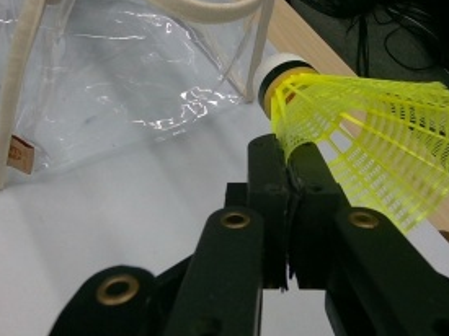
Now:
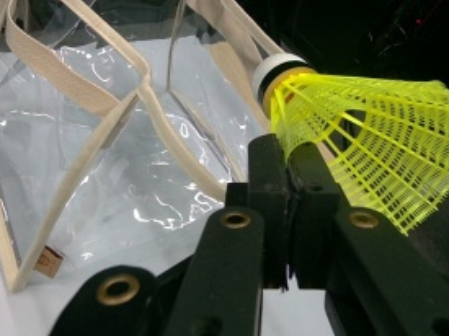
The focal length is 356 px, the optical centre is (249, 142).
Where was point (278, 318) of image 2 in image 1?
hidden
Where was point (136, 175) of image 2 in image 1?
[119, 77]
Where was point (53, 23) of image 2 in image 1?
out of view
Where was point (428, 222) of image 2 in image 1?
hidden
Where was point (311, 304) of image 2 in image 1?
hidden
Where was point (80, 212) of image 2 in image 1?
[60, 115]
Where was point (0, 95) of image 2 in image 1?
out of view
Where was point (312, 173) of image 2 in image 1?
on the gripper
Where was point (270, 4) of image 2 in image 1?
out of view
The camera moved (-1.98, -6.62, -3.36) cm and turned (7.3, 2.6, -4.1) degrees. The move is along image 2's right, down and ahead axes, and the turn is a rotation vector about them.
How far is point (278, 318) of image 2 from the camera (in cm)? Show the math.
Match in image 1: hidden, so can't triangulate
Estimated depth ≈ 34.0 cm
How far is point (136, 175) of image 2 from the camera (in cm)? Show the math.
Match in image 1: (119, 77)
Lens distortion: small
Without the rotation = (119, 77) rotated by (-7.3, -2.6, 4.1) degrees = (106, 113)
Disparity in y = 113 - 175 = -62 px
Pixels from centre = 113 - 142 = -29 px
Depth = (focal length × move down - pixels from centre × move ahead) / disparity = (356 × (-6.62) - (-29) × (-3.36)) / (-62) = (-2356.72 - 97.44) / (-62) = -2454.16 / (-62) = 39.6 cm
